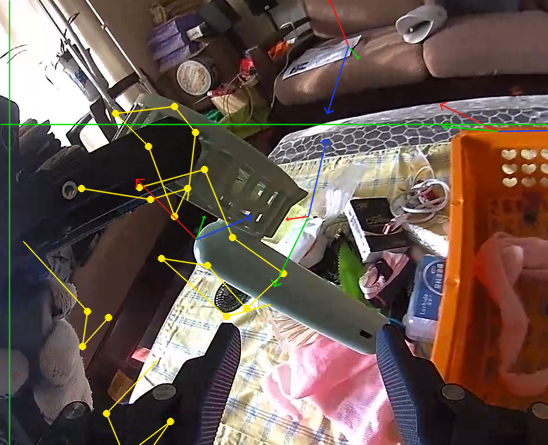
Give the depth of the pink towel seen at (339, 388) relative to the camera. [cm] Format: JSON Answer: {"result_cm": 25.7}
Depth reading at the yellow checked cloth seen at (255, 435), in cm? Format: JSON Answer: {"result_cm": 28.7}
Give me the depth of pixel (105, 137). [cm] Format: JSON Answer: {"result_cm": 115.6}
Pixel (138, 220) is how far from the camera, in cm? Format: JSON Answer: {"result_cm": 94.8}
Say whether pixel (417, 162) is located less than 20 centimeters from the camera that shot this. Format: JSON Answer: {"result": false}
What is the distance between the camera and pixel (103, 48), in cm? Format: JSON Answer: {"result_cm": 139.7}
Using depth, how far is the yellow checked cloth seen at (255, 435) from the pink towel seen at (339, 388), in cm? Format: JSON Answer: {"result_cm": 11.7}
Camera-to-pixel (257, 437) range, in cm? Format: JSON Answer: {"result_cm": 28.4}
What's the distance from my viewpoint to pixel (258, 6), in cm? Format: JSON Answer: {"result_cm": 152.4}
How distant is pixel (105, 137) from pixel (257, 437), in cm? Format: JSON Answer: {"result_cm": 125.5}
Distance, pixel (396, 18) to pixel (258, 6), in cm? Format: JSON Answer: {"result_cm": 78.0}
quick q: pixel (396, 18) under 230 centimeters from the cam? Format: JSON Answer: {"result": true}
